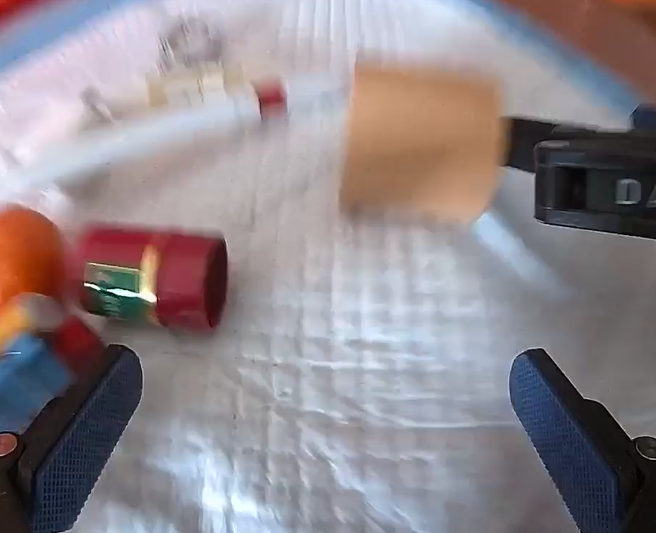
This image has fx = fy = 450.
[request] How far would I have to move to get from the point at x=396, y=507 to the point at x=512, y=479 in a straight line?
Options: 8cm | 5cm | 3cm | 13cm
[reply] 3cm
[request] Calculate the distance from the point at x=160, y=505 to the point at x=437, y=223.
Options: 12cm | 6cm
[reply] 12cm
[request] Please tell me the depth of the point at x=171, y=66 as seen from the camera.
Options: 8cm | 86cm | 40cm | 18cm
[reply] 18cm
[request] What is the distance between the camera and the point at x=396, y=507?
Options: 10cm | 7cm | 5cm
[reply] 10cm
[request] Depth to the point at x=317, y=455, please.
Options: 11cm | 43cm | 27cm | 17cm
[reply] 11cm
